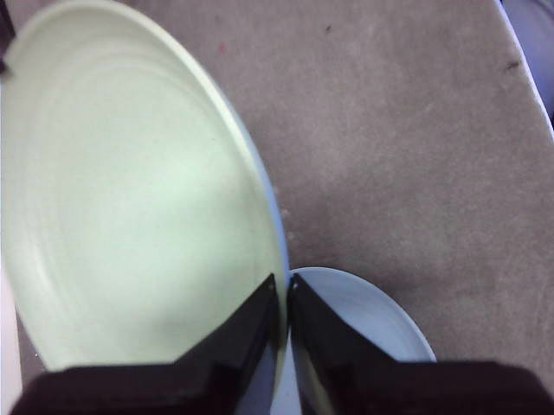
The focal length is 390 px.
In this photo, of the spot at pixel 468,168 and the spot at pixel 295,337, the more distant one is the spot at pixel 468,168.
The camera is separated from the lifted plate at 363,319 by 0.325 m.
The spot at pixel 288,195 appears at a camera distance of 0.377 m.
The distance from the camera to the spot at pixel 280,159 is 0.384 m.
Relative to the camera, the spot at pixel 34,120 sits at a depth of 0.177 m.
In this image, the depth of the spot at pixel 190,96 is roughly 0.135 m.
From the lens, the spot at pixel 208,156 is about 0.140 m away.
